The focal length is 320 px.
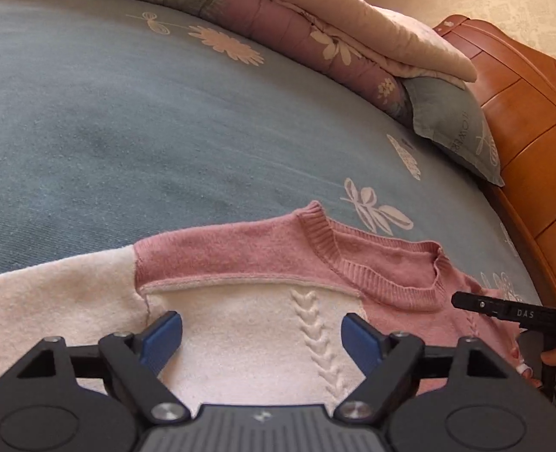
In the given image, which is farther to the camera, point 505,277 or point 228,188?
point 505,277

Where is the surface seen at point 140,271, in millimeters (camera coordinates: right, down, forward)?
(-70, 23, 152)

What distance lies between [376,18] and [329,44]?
0.151 m

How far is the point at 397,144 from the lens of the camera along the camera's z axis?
618 mm

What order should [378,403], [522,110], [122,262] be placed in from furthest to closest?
[522,110], [122,262], [378,403]

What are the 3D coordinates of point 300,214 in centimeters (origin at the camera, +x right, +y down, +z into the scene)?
(1.8, -0.9, 25.5)

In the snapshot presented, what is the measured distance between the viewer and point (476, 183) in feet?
3.057

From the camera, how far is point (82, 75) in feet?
0.795

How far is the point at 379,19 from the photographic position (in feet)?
2.127

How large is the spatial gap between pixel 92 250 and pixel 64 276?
0.093 ft

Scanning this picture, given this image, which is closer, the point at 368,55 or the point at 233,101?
the point at 233,101

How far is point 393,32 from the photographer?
672mm

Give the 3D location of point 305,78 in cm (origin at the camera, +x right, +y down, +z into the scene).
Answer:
(5.8, -29.8, 59.9)

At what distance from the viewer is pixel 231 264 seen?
0.649ft

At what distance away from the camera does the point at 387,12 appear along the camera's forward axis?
89.4 cm

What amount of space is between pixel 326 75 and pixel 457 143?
1.292 feet

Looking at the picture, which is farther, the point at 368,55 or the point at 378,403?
the point at 368,55

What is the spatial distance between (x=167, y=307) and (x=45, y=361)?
0.084 meters

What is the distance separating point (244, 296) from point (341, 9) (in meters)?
0.718

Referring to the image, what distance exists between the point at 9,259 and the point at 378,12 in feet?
2.834

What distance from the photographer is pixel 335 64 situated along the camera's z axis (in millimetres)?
687

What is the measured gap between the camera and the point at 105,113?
0.227 metres

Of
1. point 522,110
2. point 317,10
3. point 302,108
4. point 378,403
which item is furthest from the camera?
point 522,110
